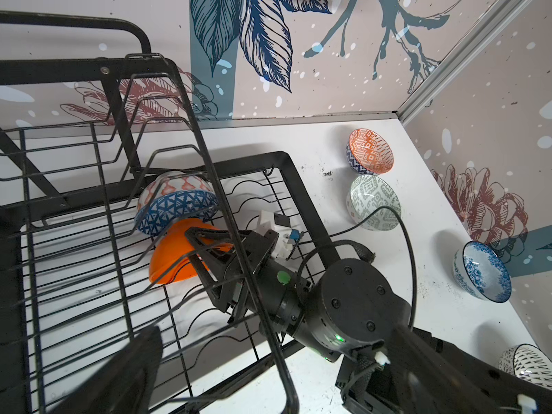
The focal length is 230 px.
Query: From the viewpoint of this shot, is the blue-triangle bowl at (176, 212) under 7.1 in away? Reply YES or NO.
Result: NO
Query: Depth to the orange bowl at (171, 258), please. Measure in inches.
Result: 10.8 in
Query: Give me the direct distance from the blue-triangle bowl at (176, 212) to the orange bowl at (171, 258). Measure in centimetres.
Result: 6.5 cm
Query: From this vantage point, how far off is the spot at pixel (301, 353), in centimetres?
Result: 37.0 cm
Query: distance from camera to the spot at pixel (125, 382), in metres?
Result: 0.074 m
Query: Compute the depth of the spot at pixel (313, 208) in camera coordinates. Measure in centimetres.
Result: 40.4 cm
